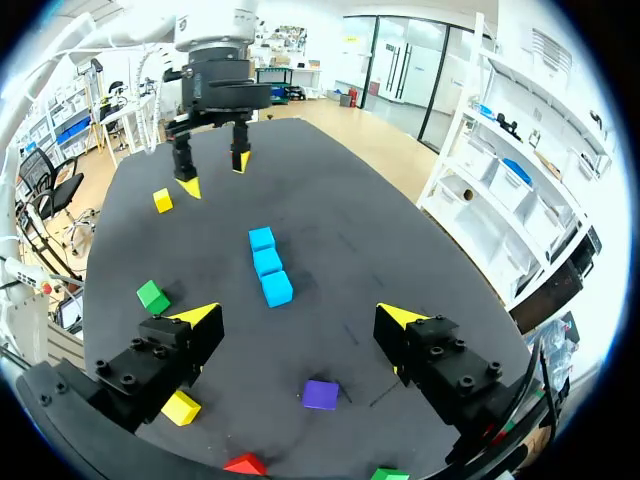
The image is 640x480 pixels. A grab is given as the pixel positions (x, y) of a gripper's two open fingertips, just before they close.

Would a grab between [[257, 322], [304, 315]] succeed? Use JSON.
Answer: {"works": false, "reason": "misses"}

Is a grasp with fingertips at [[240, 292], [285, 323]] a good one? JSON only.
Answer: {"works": false, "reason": "slips"}

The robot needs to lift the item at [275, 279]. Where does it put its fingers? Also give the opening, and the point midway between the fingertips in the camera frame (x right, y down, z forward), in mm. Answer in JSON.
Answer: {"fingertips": [[257, 299], [296, 286]], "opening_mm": 52, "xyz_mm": [-37, 74, 256]}

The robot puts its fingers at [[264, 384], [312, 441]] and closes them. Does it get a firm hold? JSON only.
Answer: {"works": false, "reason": "misses"}

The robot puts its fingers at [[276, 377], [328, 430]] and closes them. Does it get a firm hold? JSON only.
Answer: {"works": false, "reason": "slips"}

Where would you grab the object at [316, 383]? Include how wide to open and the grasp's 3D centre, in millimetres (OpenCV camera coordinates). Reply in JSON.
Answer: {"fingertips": [[291, 390], [341, 397]], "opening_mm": 55, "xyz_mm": [11, 170, 175]}

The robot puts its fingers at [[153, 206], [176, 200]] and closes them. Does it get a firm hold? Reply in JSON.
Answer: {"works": true}

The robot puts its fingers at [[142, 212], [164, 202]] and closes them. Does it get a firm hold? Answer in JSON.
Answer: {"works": false, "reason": "finger_hits_object"}

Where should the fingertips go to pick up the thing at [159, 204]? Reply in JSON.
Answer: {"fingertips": [[153, 209], [175, 198]]}

